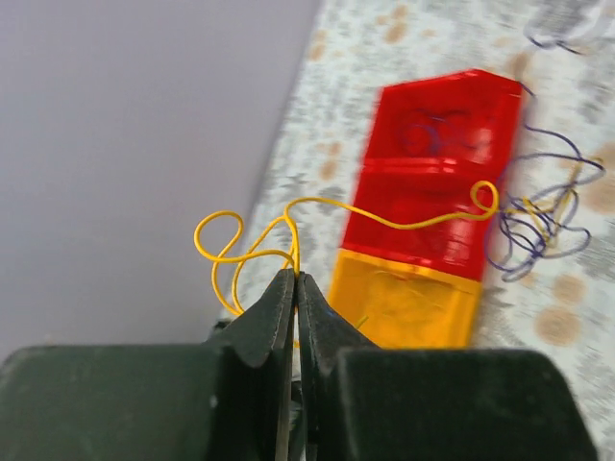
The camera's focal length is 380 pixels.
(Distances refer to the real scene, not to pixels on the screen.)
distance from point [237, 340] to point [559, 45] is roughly 56.0 centimeters
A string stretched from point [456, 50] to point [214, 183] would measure 48.1 centimeters.
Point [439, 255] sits 49.6 centimeters from the camera.
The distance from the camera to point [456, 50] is 55.5 centimeters.
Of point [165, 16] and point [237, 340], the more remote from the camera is point [165, 16].
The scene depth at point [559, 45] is 45.4 centimeters.
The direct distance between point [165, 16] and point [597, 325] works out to 73.6 centimeters.
